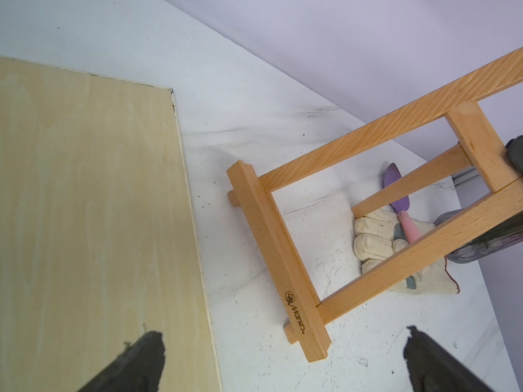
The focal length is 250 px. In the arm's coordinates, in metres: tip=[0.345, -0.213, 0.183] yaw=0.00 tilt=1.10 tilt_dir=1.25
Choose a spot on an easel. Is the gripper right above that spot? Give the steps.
Easel: pixel (480, 151)
Spot straight below the gripper: (190, 355)
Offset right in the image: about 0.148 m
Offset up in the image: about 0.130 m
Image right, in the arm's axes = (cos(yaw), sin(yaw)) = (cos(0.00), sin(0.00)) = (1.000, 0.000)
Image up, in the arm's axes = (-sin(yaw), cos(yaw)) = (0.000, 1.000)
Move = offset right * image right + offset up * image up = 0.148 * (1.000, 0.000) + 0.130 * (0.000, 1.000) = (0.148, 0.130) m
Target = tip + move = (0.345, -0.213) + (0.148, 0.130) = (0.493, -0.083) m
Length of the move = sqrt(0.148^2 + 0.130^2) = 0.197 m
Lined up (within 0.02 m)? 0.197 >= 0.02, so no
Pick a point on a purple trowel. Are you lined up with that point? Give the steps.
Purple trowel: pixel (410, 229)
Spot straight below the gripper: (190, 355)
Offset right in the image: about 0.335 m
Offset up in the image: about 0.188 m
Image right, in the arm's axes = (cos(yaw), sin(yaw)) = (cos(0.00), sin(0.00)) = (1.000, 0.000)
Image up, in the arm's axes = (-sin(yaw), cos(yaw)) = (0.000, 1.000)
Move = offset right * image right + offset up * image up = 0.335 * (1.000, 0.000) + 0.188 * (0.000, 1.000) = (0.335, 0.188) m
Target = tip + move = (0.345, -0.213) + (0.335, 0.188) = (0.680, -0.025) m
Length of the move = sqrt(0.335^2 + 0.188^2) = 0.384 m
Lined up (within 0.02 m)? 0.384 >= 0.02, so no
